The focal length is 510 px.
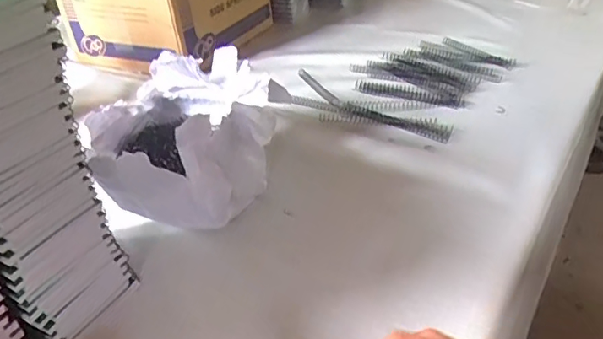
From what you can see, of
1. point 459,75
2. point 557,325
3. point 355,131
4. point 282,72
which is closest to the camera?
point 355,131

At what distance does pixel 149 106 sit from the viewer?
0.633 m

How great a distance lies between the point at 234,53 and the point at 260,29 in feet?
1.405

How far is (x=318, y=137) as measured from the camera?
0.690m

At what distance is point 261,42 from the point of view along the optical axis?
1.042 meters

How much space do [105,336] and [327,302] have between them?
19.7 cm

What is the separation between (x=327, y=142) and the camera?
0.678 m

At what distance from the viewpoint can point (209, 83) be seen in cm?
62.6

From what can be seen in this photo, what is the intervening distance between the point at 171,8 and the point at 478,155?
521mm

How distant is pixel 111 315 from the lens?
468 millimetres

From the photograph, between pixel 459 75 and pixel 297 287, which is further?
pixel 459 75

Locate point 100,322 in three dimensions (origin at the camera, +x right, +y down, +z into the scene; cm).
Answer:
(-18.1, 13.8, 46.2)

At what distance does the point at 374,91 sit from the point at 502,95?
0.189 m

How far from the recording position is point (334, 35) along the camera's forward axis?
96.3 centimetres

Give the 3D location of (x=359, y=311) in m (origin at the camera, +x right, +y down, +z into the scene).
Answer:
(0.051, 0.124, 0.449)

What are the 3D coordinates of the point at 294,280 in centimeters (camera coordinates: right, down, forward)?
(-0.7, 10.5, 48.7)

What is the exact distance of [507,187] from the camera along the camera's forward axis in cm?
59.3

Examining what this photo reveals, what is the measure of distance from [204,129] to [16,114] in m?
0.176

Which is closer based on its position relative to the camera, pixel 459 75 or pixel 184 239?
pixel 184 239

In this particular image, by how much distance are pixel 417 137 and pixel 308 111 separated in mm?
169

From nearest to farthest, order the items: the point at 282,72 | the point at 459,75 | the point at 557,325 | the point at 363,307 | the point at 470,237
the point at 363,307 → the point at 470,237 → the point at 459,75 → the point at 282,72 → the point at 557,325

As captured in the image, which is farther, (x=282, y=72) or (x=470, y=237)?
(x=282, y=72)

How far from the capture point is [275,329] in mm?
437
